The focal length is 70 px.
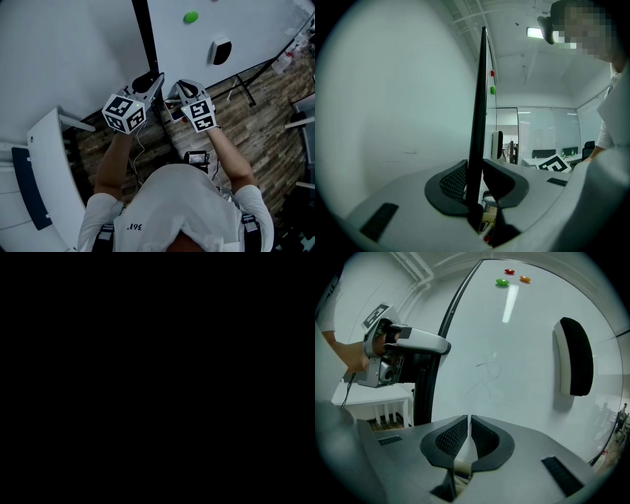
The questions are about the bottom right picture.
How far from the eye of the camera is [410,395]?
31.65 inches

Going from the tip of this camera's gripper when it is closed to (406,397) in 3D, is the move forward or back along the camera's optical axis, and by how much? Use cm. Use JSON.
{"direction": "forward", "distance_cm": 60.6}

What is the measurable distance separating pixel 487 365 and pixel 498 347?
1.37 inches

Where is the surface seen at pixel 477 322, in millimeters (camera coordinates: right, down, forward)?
(9, -99, 116)

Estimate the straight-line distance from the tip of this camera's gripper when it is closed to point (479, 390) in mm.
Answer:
39

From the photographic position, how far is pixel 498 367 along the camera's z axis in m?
0.11

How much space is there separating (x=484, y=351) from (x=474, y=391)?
66mm

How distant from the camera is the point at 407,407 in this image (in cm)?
72.5

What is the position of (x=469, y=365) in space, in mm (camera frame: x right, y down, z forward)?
(-5, -20, 115)

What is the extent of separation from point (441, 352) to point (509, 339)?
110 mm

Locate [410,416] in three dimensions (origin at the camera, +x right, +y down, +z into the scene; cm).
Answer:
(-92.9, 57.8, 84.3)

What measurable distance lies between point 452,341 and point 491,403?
4.80 inches

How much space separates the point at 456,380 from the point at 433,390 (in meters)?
0.05

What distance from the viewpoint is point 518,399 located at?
0.10 m

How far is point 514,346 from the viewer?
0.344 feet

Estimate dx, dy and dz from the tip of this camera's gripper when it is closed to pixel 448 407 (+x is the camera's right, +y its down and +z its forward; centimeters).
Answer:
(-3.4, -0.3, 1.1)

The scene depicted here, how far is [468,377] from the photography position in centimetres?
11.5

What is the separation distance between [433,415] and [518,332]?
0.698 ft

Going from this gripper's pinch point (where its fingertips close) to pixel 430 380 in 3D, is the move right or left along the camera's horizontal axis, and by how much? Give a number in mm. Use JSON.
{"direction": "left", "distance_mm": 68}

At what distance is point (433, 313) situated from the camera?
0.85m

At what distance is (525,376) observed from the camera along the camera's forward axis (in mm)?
101

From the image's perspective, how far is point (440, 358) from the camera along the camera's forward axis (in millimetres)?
122
